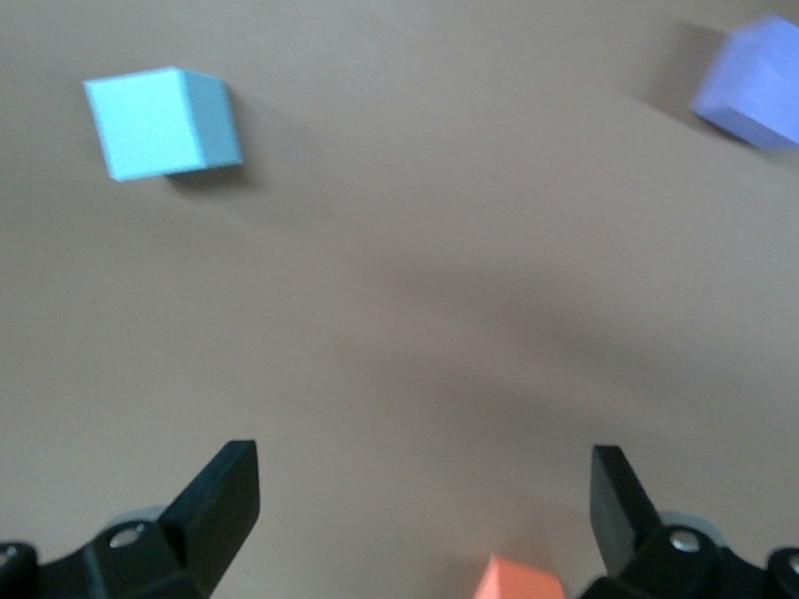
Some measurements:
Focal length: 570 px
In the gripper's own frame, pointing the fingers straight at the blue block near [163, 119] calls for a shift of 0.175 meters left and 0.118 meters up.
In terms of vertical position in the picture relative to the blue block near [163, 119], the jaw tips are further down.
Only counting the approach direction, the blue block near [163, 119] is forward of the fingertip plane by 0.200 meters.
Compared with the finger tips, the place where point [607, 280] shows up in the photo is higher.
